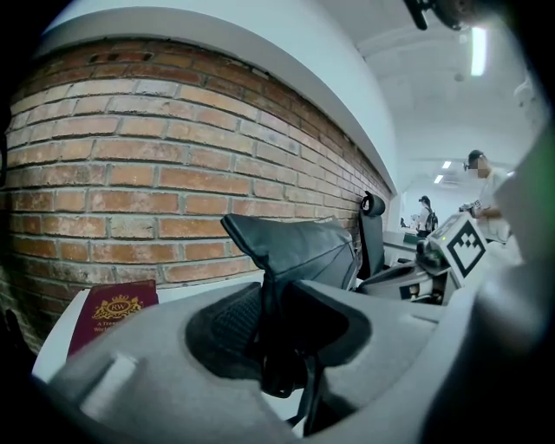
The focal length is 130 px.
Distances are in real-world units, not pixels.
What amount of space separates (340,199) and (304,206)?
307mm

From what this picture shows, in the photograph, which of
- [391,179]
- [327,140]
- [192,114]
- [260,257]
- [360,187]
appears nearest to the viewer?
[260,257]

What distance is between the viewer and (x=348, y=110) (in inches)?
16.69

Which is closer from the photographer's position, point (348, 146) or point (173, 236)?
point (173, 236)

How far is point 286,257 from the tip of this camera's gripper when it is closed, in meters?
0.02

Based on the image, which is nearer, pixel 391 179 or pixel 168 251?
pixel 168 251

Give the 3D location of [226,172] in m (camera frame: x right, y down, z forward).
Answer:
(-0.132, -0.125, 0.321)

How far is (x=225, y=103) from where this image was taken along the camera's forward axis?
11.01 inches

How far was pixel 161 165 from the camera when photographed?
8.88 inches

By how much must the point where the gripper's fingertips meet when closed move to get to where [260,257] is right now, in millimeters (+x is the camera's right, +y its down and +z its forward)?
(-21, -24, -10)

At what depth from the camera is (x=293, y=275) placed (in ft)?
0.37

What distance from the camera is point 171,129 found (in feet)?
0.72

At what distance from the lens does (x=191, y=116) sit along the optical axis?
0.786 ft

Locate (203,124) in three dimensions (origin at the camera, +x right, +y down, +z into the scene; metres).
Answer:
(-0.186, -0.241, 0.262)

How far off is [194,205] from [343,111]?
2.210 feet

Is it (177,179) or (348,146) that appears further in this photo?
(348,146)

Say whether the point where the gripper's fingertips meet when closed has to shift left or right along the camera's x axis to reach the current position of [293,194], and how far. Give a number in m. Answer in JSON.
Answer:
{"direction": "right", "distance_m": 0.053}

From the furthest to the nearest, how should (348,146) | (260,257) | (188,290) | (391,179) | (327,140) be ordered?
(391,179), (348,146), (327,140), (188,290), (260,257)

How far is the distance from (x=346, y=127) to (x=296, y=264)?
755 mm

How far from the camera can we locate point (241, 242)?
101 mm

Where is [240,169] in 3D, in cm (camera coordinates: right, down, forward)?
(-10.0, -13.9, 34.3)

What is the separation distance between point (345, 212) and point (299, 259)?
74.9 cm

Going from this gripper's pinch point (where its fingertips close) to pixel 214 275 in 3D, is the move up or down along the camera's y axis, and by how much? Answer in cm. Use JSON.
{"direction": "down", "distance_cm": 10.5}

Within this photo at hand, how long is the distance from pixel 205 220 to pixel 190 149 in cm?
17.9

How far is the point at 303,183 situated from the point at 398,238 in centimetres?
146.5

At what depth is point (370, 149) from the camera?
70.5cm

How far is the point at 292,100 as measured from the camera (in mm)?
407
